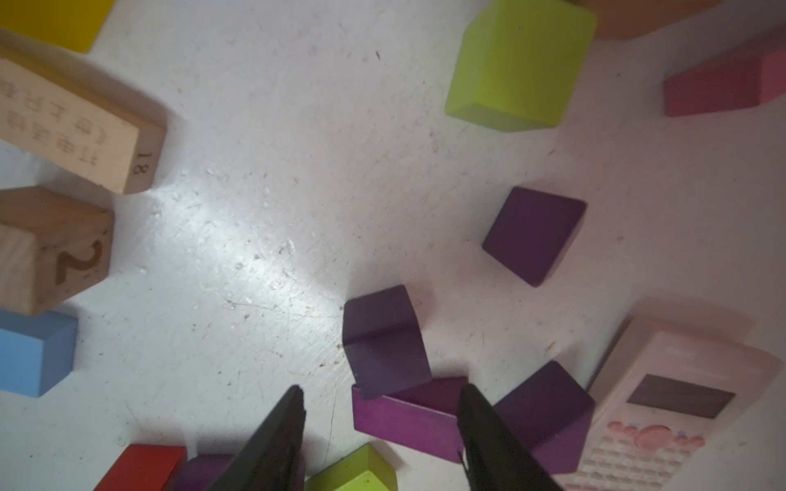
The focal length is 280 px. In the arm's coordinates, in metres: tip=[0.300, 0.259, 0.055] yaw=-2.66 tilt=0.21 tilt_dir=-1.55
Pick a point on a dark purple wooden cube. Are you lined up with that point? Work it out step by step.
Dark purple wooden cube: pixel (382, 340)
Spot straight below the gripper: (377, 369)
Gap right in the picture ~ 0.002 m
Gap up in the picture ~ 0.013 m
Picture right, in the arm's axes = (cos(yaw), sin(yaw)) = (cos(-2.66), sin(-2.66)) = (-0.886, -0.463)
Picture up, in the arm's axes = (-sin(yaw), cos(yaw)) = (0.463, -0.886)
Move = gap right * picture right + gap up * picture up = 0.002 * (-0.886, -0.463) + 0.013 * (0.463, -0.886) = (0.004, -0.012) m
New position = tip + move = (0.300, 0.259) + (0.004, -0.012) = (0.304, 0.247) m
Length of the move = sqrt(0.004**2 + (-0.012)**2) = 0.013 m
Lined up (within 0.02 m)? 0.013 < 0.02, so yes
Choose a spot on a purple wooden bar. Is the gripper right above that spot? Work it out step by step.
Purple wooden bar: pixel (404, 420)
Spot straight below the gripper: (377, 369)
Gap right in the picture ~ 0.015 m
Gap up in the picture ~ -0.044 m
Picture right, in the arm's axes = (cos(yaw), sin(yaw)) = (cos(-2.66), sin(-2.66)) = (-0.886, -0.463)
Picture up, in the arm's axes = (-sin(yaw), cos(yaw)) = (0.463, -0.886)
Move = gap right * picture right + gap up * picture up = 0.015 * (-0.886, -0.463) + (-0.044) * (0.463, -0.886) = (-0.034, 0.032) m
New position = tip + move = (0.300, 0.259) + (-0.034, 0.032) = (0.266, 0.291) m
Length of the move = sqrt((-0.034)**2 + 0.032**2) = 0.047 m
Lined up (within 0.02 m)? 0.047 >= 0.02, so no
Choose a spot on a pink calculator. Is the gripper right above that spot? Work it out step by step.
Pink calculator: pixel (680, 396)
Spot straight below the gripper: (377, 369)
Gap right in the picture ~ 0.165 m
Gap up in the picture ~ -0.038 m
Picture right, in the arm's axes = (cos(yaw), sin(yaw)) = (cos(-2.66), sin(-2.66)) = (-0.886, -0.463)
Picture up, in the arm's axes = (-sin(yaw), cos(yaw)) = (0.463, -0.886)
Move = gap right * picture right + gap up * picture up = 0.165 * (-0.886, -0.463) + (-0.038) * (0.463, -0.886) = (-0.164, -0.043) m
New position = tip + move = (0.300, 0.259) + (-0.164, -0.043) = (0.136, 0.216) m
Length of the move = sqrt((-0.164)**2 + (-0.043)**2) = 0.170 m
Lined up (within 0.02 m)? 0.170 >= 0.02, so no
